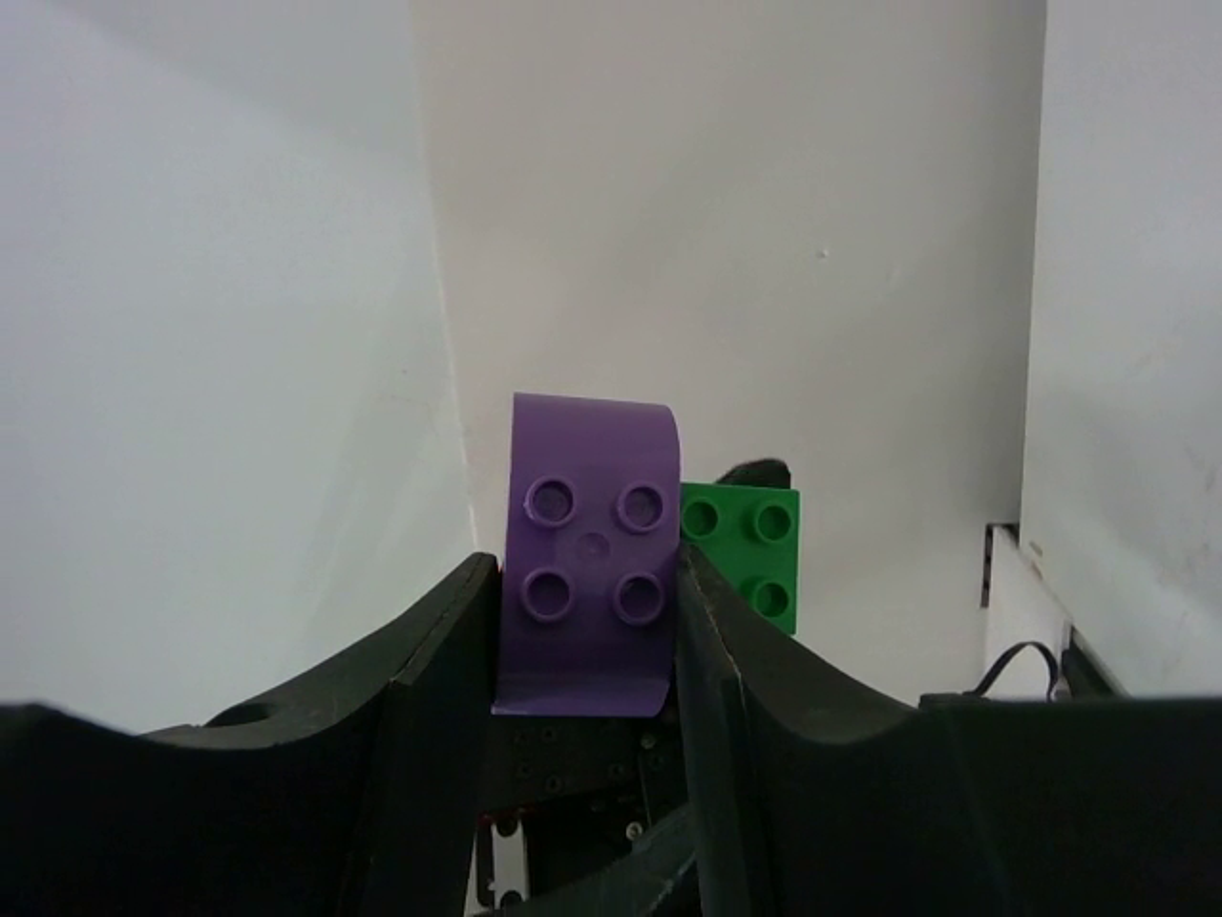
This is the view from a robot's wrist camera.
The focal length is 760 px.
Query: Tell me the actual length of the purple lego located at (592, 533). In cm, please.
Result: 5.8 cm
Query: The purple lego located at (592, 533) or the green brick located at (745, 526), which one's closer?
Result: the purple lego
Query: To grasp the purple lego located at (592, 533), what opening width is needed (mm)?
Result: 29 mm
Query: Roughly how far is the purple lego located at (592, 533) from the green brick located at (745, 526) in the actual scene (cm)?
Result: 4.7 cm
